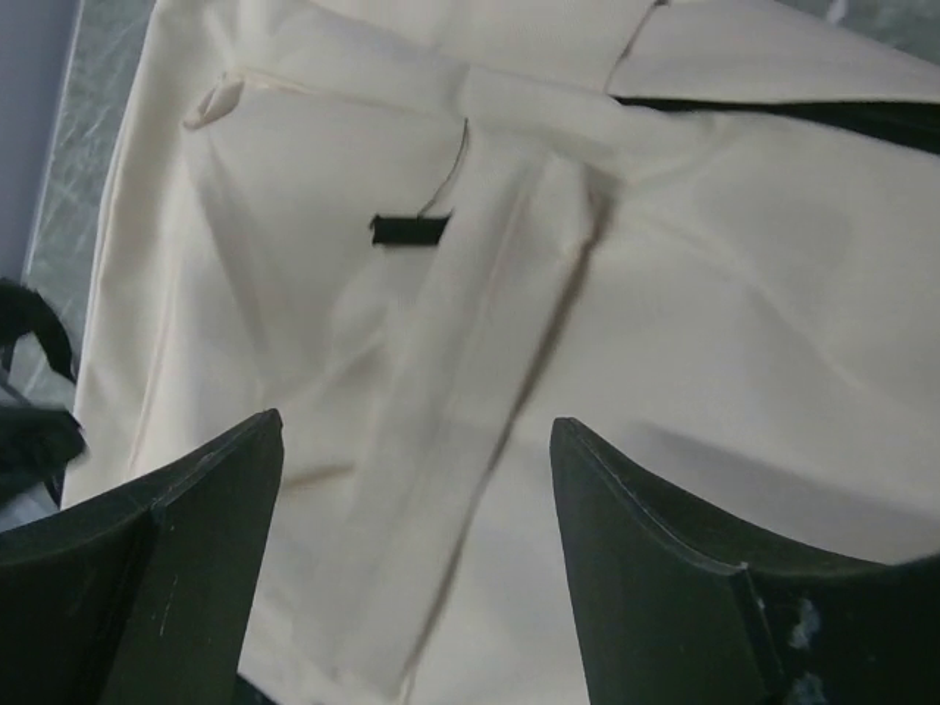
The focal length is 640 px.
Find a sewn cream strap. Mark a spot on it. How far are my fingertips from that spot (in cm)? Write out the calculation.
Where the fingertips would meet: pixel (414, 429), depth ≈ 14.9 cm
Sewn cream strap: pixel (507, 260), depth ≈ 21.9 cm
Forward = object depth − fingertip depth = 21.9 − 14.9 = 7.0 cm
Right of the fingertips ≈ 2.9 cm
Down from the fingertips ≈ -4.9 cm
Total distance = √(forward² + right² + down²) = √(7.0² + 2.9² + (-4.9)²) = 9.0 cm
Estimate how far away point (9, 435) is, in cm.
13.2
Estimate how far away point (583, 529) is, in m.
0.114
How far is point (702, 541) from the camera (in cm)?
7.6
